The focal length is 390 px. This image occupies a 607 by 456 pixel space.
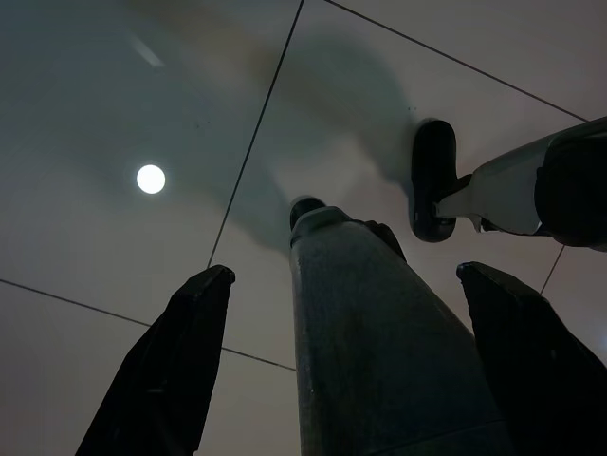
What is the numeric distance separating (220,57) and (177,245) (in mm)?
301

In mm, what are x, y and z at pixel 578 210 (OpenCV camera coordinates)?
(205, -13, 293)

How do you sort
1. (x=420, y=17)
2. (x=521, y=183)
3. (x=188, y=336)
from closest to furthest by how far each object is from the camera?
(x=188, y=336), (x=521, y=183), (x=420, y=17)

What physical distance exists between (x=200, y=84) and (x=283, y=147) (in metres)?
0.16

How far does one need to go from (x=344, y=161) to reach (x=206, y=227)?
250 mm

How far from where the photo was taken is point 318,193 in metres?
0.63

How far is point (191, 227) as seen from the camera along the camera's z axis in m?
0.62

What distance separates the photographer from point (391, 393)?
0.337ft

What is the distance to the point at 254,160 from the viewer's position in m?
0.61

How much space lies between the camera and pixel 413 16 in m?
0.59

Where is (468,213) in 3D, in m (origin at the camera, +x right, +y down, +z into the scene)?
(0.205, -0.019, 0.501)

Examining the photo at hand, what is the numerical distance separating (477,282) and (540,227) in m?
0.29

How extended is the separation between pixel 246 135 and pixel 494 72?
0.42 meters

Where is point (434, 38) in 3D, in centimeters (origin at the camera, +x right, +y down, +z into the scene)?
(19.5, -30.0, 60.5)

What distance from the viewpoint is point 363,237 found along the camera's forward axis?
22.4 cm

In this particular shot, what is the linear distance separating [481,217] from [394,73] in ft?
0.93

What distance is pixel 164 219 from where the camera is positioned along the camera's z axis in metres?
0.61

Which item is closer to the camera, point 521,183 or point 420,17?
point 521,183

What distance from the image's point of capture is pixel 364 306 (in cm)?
14.0

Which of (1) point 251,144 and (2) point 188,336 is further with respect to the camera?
(1) point 251,144

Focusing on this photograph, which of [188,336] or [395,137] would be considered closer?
[188,336]

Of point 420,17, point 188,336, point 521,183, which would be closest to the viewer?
point 188,336

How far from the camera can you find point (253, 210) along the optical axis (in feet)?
2.05
